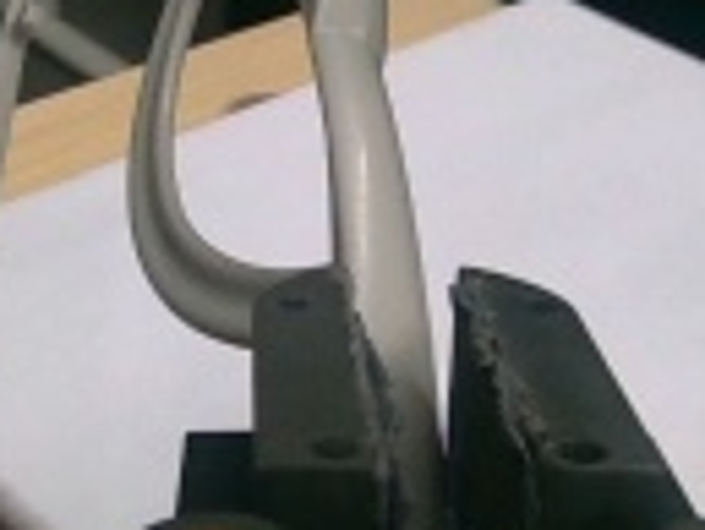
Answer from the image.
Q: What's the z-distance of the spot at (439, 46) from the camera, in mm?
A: 718
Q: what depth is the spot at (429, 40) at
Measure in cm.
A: 72.1
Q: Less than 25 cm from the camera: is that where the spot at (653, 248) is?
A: No.
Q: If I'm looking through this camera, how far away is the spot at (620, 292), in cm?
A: 54.5
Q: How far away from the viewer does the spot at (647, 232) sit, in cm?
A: 58.9
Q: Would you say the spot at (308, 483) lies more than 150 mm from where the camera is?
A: No.
